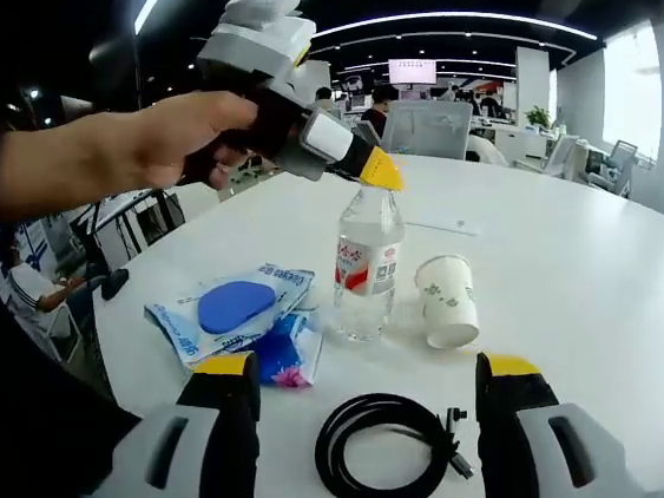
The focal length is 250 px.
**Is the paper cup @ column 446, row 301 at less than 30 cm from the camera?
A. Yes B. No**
A

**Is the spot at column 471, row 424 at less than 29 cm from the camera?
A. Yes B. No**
A

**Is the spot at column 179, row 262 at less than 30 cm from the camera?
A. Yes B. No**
B

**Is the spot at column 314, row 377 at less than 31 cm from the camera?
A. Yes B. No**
A

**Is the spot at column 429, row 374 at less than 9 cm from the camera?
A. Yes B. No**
B

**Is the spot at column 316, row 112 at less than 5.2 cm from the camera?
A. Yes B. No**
B

